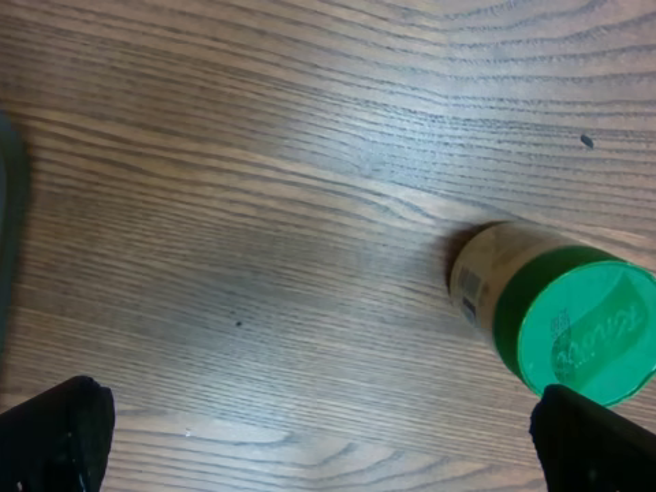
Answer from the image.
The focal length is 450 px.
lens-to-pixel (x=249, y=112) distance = 231 millimetres
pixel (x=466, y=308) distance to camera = 229 millimetres
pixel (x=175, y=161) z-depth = 234 millimetres
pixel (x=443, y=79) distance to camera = 234 millimetres
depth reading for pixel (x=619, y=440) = 70 millimetres
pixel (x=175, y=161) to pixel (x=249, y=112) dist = 47 millimetres
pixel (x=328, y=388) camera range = 269 millimetres
